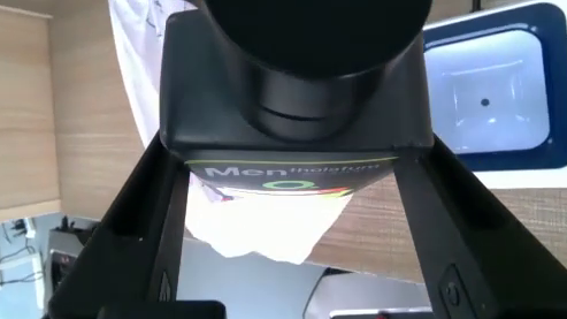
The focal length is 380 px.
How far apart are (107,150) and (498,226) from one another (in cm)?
55.0

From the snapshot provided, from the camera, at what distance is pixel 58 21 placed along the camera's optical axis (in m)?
0.583

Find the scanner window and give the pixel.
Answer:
[498,95]

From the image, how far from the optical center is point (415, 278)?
1.060 ft

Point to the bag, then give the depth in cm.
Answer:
[138, 27], 35.0 cm

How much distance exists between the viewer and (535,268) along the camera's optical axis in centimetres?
7.5

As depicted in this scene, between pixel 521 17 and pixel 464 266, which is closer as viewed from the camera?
pixel 464 266

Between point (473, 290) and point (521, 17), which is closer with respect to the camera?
point (473, 290)

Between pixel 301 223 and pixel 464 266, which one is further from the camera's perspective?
pixel 301 223

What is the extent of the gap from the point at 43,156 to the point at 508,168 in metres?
0.659

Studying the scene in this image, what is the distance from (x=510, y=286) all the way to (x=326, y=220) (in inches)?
9.83

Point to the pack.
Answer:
(291, 106)

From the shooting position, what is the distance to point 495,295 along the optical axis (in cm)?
7.1

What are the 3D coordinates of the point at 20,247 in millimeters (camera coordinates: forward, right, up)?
(2361, -1735, -579)

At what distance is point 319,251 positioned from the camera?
367mm

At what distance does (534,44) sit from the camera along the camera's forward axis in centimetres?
21.0

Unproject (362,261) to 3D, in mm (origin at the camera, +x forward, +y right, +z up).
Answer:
(345, 70, -91)

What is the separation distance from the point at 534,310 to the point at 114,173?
0.550 m

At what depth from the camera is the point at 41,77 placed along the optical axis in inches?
23.42

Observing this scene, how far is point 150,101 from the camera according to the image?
350 mm
